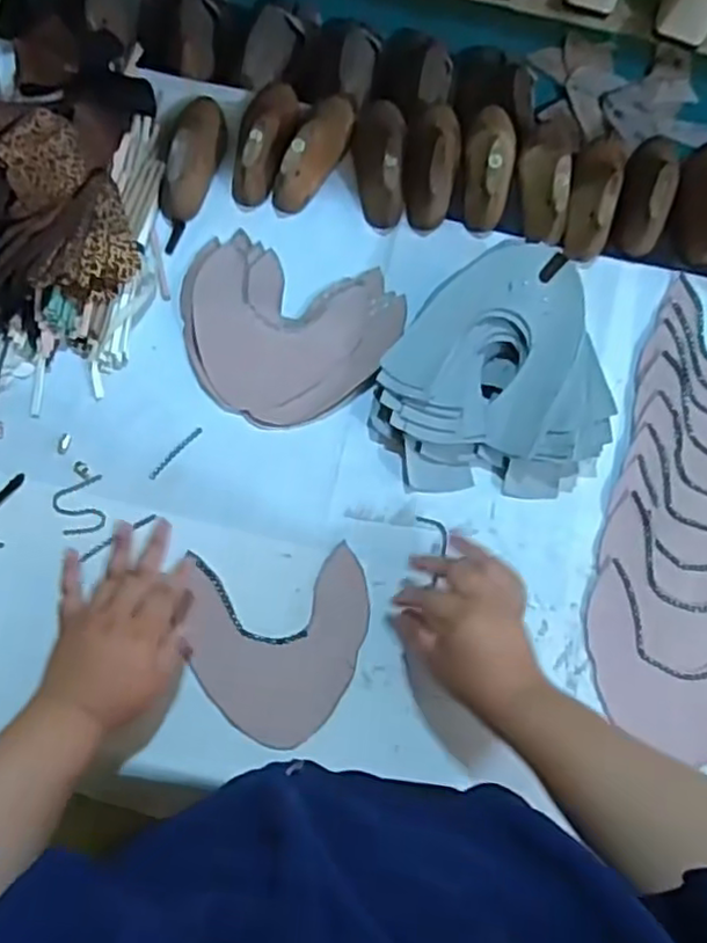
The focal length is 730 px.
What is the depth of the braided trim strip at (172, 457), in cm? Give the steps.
Opposite edges: (149, 478), (201, 427)
True size ≈ 6.6 cm
Apparent size = √((201 − 149)² + (478 − 427)²) = 73 px
Depth = focal length × true size / apparent size = 730 × 6.6 / 73 = 66.0 cm
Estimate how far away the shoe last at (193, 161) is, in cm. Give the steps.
Opposite edges: (206, 97), (181, 226)
True size ≈ 12.8 cm
Apparent size = √((206 − 181)² + (226 − 97)²) = 131 px
Depth = focal length × true size / apparent size = 730 × 12.8 / 131 = 71.3 cm
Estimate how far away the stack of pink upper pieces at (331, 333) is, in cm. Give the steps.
Opposite edges: (180, 314), (406, 314)
True size ≈ 21.4 cm
Apparent size = 406 − 180 = 226 px
Depth = focal length × true size / apparent size = 730 × 21.4 / 226 = 69.1 cm
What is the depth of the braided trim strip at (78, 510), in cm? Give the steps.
Opposite edges: (86, 474), (86, 533)
True size ≈ 5.3 cm
Apparent size = 533 − 474 = 59 px
Depth = focal length × true size / apparent size = 730 × 5.3 / 59 = 65.6 cm
